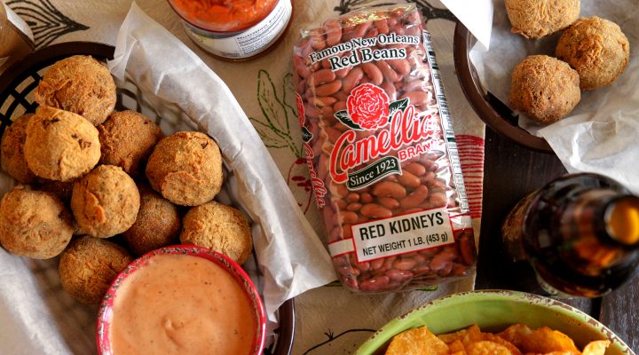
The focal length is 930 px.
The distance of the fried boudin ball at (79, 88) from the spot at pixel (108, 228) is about four inches.
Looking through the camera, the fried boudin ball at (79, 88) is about twenty-three inches away.
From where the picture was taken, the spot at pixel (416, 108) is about twenty-five inches away.
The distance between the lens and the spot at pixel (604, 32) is twenty-five inches.
